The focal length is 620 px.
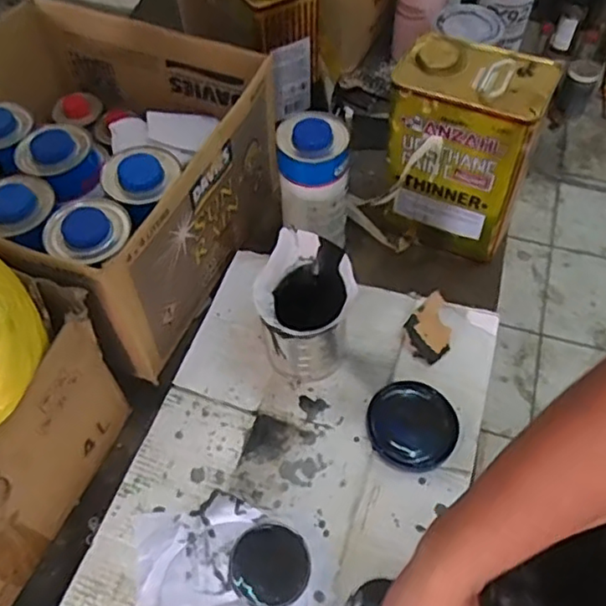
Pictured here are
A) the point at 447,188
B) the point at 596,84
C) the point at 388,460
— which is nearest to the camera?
the point at 388,460

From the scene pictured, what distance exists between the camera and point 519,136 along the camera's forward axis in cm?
64.6

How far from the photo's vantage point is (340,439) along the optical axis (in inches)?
26.94

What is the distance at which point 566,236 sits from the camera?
5.696ft

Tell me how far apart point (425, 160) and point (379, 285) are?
17.3cm

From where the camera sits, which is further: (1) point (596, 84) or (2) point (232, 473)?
(1) point (596, 84)

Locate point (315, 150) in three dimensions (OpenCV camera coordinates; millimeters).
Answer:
(14, -170, 690)

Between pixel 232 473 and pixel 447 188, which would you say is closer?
pixel 232 473

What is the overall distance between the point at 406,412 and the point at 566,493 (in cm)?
34.3

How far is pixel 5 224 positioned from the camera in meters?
0.613

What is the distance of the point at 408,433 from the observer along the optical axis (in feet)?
2.241

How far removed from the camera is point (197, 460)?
0.677m

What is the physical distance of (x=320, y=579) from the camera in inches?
23.50

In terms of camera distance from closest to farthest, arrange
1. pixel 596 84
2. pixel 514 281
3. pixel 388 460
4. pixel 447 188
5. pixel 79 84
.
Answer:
pixel 388 460 < pixel 447 188 < pixel 79 84 < pixel 514 281 < pixel 596 84

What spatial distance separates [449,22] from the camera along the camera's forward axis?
0.921 metres

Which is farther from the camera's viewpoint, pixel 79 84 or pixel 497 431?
pixel 497 431

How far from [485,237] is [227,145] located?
34.7 centimetres

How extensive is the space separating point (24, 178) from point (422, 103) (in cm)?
42.6

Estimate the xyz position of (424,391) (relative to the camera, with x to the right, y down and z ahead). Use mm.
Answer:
(138, 100, 704)

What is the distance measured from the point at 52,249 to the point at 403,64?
426 millimetres

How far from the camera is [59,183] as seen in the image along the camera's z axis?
65.5cm

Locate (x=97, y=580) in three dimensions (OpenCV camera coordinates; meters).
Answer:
(-0.200, 0.270, 0.603)

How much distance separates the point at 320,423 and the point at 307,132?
0.327 m
